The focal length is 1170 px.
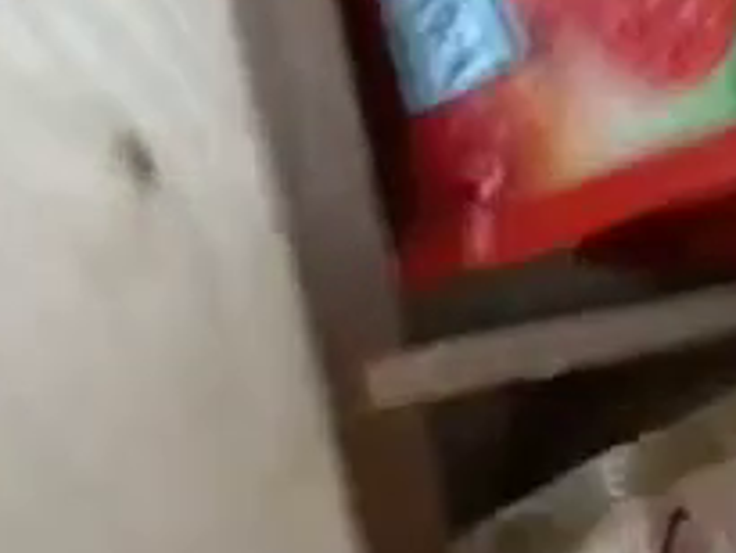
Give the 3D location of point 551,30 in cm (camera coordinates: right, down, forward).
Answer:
(1.5, -2.0, 9.6)

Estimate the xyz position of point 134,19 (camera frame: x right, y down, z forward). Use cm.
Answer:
(-2.6, -2.9, 14.7)

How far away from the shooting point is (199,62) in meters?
0.147

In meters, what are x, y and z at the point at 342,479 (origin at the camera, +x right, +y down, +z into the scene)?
(-0.003, 0.025, 0.146)

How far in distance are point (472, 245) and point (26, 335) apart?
0.066 metres

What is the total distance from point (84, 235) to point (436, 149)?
0.201 ft

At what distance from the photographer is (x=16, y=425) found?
0.471ft

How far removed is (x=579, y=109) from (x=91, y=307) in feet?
0.235

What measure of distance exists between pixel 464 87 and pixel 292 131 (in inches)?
2.07

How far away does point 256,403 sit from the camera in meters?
0.146

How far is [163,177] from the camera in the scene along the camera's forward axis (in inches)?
5.75

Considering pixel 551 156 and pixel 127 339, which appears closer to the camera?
pixel 551 156

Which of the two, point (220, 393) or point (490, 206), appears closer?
point (490, 206)

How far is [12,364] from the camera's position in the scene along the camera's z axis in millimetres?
144

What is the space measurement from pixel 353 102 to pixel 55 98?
0.034 metres

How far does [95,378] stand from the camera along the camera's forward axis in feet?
0.474

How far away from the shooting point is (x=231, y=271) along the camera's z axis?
14.6 cm

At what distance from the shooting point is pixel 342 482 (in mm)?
146

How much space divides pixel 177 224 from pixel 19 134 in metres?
0.020

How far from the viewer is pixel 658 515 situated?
96 millimetres

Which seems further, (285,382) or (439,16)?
(285,382)
